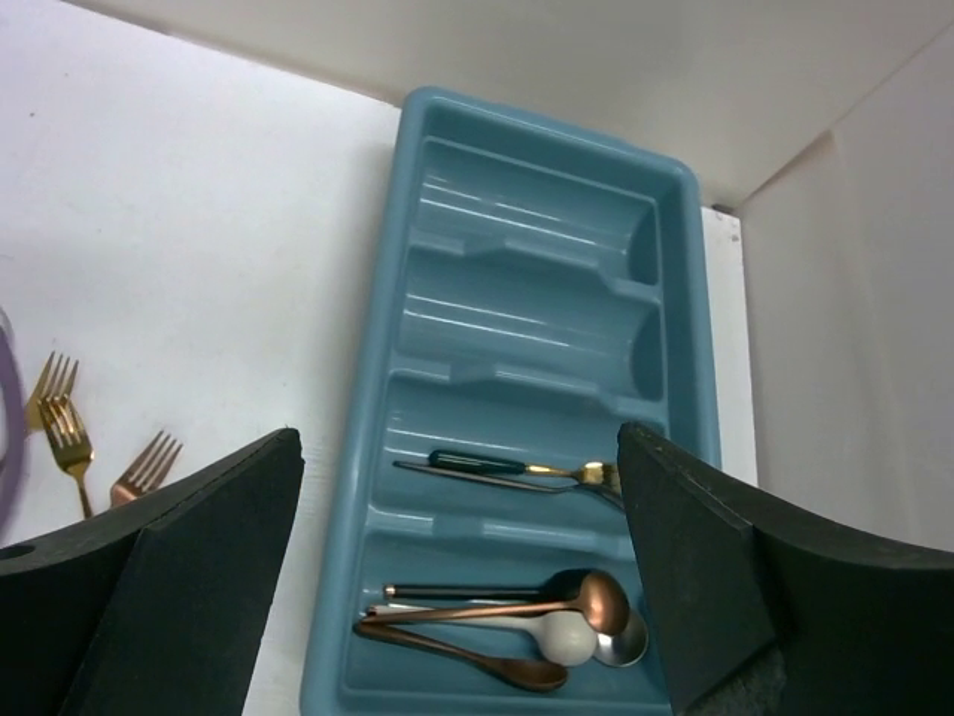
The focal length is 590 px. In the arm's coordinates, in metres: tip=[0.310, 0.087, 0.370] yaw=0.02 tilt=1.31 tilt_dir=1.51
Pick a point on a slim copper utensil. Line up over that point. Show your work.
Slim copper utensil: at (531, 674)
Spot straight below the gripper: (359, 556)
Gap right in the picture ≈ 0.135 m
Gap up in the picture ≈ -0.075 m
Picture right, in the arm's axes = (cos(yaw), sin(yaw)) = (cos(0.02), sin(0.02)) = (1.000, 0.020)
Picture up, in the arm's axes = (-sin(yaw), cos(yaw)) = (-0.020, 1.000)
Move = gap right × picture right + gap up × picture up = 0.135 × (1.000, 0.020) + (-0.075) × (-0.020, 1.000) = (0.137, -0.072) m
Target = tip + move = (0.310, 0.087) + (0.137, -0.072) = (0.447, 0.015) m
Length of the move = √(0.137² + (-0.072)²) = 0.155 m
Lined up already (within 0.02 m)? 0.155 ≥ 0.02, so no
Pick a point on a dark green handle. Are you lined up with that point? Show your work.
Dark green handle: at (441, 458)
Spot straight below the gripper: (359, 556)
Gap right in the picture ≈ 0.068 m
Gap up in the picture ≈ 0.086 m
Picture right, in the arm's axes = (cos(yaw), sin(yaw)) = (cos(0.02), sin(0.02)) = (1.000, 0.020)
Picture up, in the arm's axes = (-sin(yaw), cos(yaw)) = (-0.020, 1.000)
Move = gap right × picture right + gap up × picture up = 0.068 × (1.000, 0.020) + 0.086 × (-0.020, 1.000) = (0.066, 0.087) m
Target = tip + move = (0.310, 0.087) + (0.066, 0.087) = (0.376, 0.174) m
Length of the move = √(0.066² + 0.087²) = 0.109 m
Lined up (within 0.02 m)? 0.109 ≥ 0.02, so no
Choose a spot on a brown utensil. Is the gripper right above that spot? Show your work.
Brown utensil: at (601, 600)
Spot straight below the gripper: (359, 556)
Gap right in the picture ≈ 0.192 m
Gap up in the picture ≈ -0.024 m
Picture right, in the arm's axes = (cos(yaw), sin(yaw)) = (cos(0.02), sin(0.02)) = (1.000, 0.020)
Picture up, in the arm's axes = (-sin(yaw), cos(yaw)) = (-0.020, 1.000)
Move = gap right × picture right + gap up × picture up = 0.192 × (1.000, 0.020) + (-0.024) × (-0.020, 1.000) = (0.192, -0.020) m
Target = tip + move = (0.310, 0.087) + (0.192, -0.020) = (0.502, 0.067) m
Length of the move = √(0.192² + (-0.020)²) = 0.193 m
Lined up (within 0.02 m)? 0.193 ≥ 0.02, so no
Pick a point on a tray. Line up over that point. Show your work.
Tray: at (538, 319)
Spot straight below the gripper: (359, 556)
Gap right in the picture ≈ 0.155 m
Gap up in the picture ≈ 0.222 m
Picture right, in the arm's axes = (cos(yaw), sin(yaw)) = (cos(0.02), sin(0.02)) = (1.000, 0.020)
Picture up, in the arm's axes = (-sin(yaw), cos(yaw)) = (-0.020, 1.000)
Move = gap right × picture right + gap up × picture up = 0.155 × (1.000, 0.020) + 0.222 × (-0.020, 1.000) = (0.151, 0.225) m
Target = tip + move = (0.310, 0.087) + (0.151, 0.225) = (0.461, 0.312) m
Length of the move = √(0.151² + 0.225²) = 0.271 m
Lined up already (within 0.02 m)? 0.271 ≥ 0.02, so no
